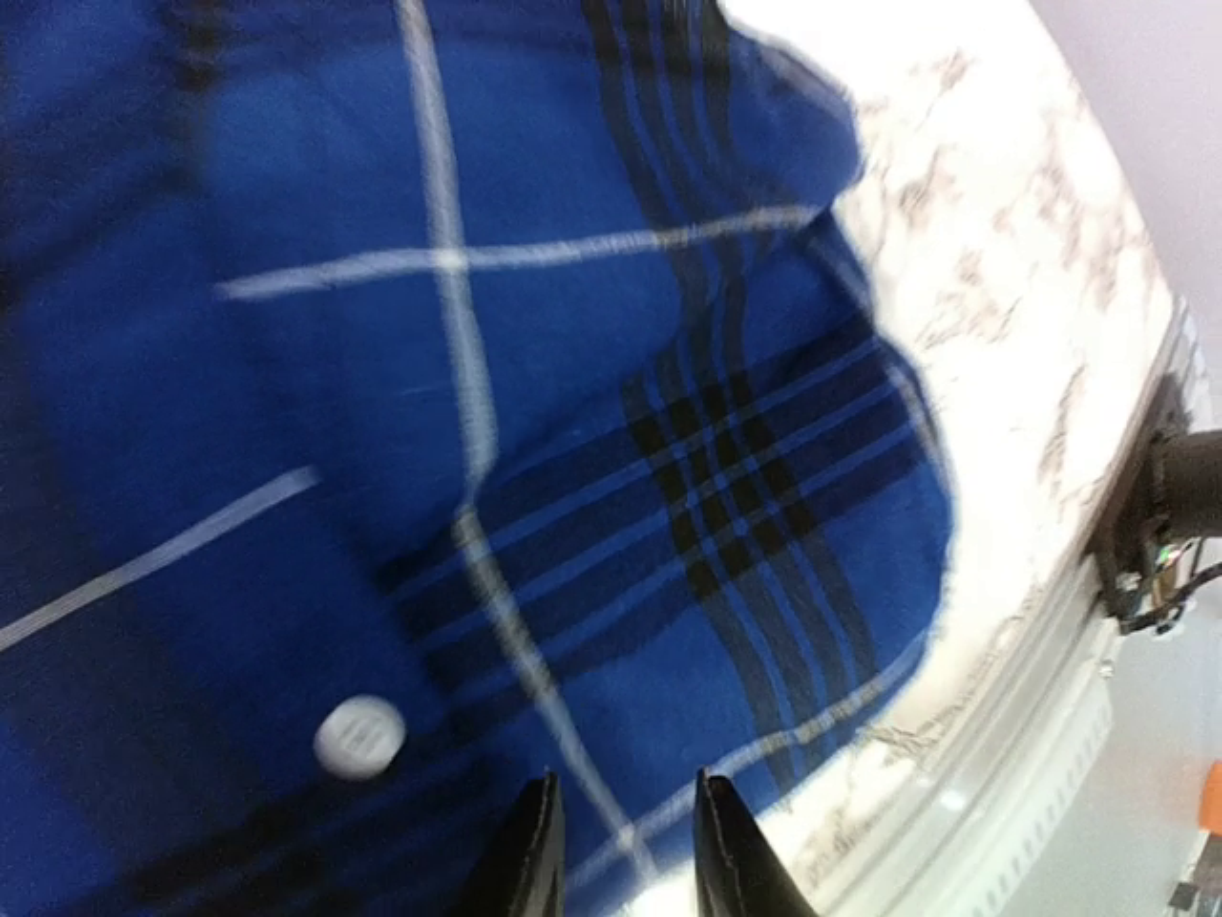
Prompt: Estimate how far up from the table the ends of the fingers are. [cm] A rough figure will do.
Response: 5 cm.

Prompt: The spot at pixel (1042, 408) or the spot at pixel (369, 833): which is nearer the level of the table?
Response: The spot at pixel (1042, 408).

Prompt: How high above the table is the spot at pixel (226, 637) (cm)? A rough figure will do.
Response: 4 cm.

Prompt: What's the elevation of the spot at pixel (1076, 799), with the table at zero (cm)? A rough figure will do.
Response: 0 cm.

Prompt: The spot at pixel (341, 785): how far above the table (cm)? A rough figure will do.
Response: 3 cm.

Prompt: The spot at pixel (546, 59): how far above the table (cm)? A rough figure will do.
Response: 4 cm.

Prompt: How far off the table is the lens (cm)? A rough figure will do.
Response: 13 cm.

